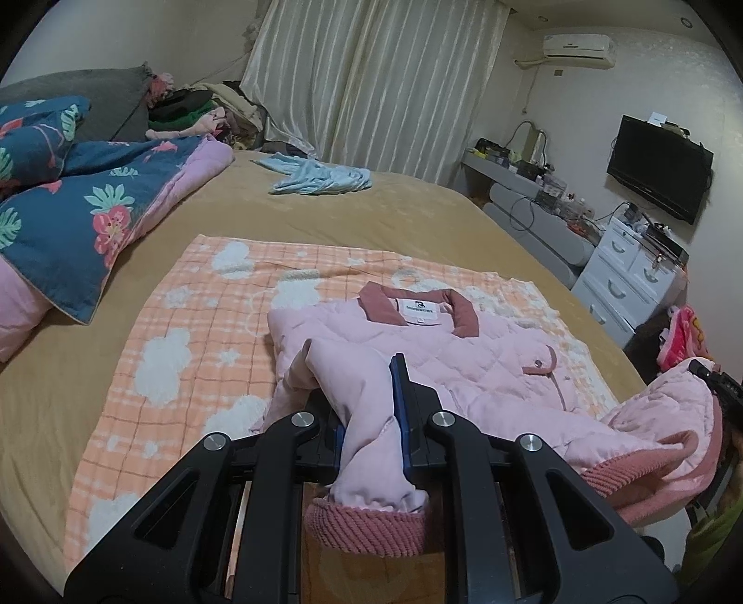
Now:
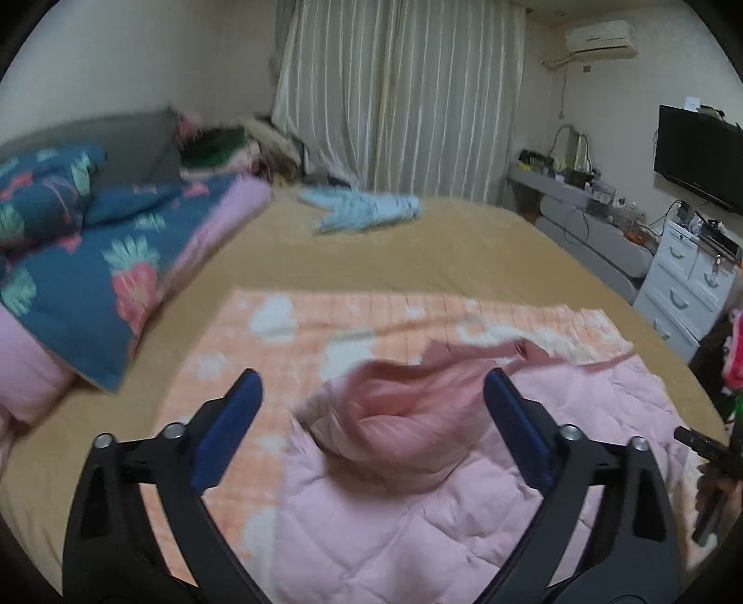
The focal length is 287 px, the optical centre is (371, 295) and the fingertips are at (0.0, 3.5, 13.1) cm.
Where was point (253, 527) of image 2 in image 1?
[211, 425]
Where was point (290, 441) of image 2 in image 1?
[244, 354]
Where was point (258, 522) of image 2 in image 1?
[215, 420]
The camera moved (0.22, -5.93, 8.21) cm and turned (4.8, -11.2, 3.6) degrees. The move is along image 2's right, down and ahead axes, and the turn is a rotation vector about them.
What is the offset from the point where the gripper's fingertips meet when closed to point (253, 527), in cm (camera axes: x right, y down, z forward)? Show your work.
In image 1: (211, 425)
Lens distortion: too large to triangulate
Depth ~ 21.5 cm
Right of the camera ~ -12.8 cm
Down from the camera ~ 25.1 cm
Offset = (right, down, depth) - fingertips = (-12.8, 25.1, 21.5) - (0.0, 3.5, 13.1) = (-12.8, 21.6, 8.4) cm
Between the fingers? no
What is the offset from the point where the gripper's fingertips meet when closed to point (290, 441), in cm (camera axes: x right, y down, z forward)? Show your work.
In image 1: (244, 354)
Lens distortion: too large to triangulate
Depth ~ 31.4 cm
Right of the camera ~ -10.0 cm
Down from the camera ~ 18.2 cm
Offset = (right, down, depth) - fingertips = (-10.0, 18.2, 31.4) - (0.0, 3.5, 13.1) = (-10.0, 14.7, 18.3) cm
Between the fingers? no
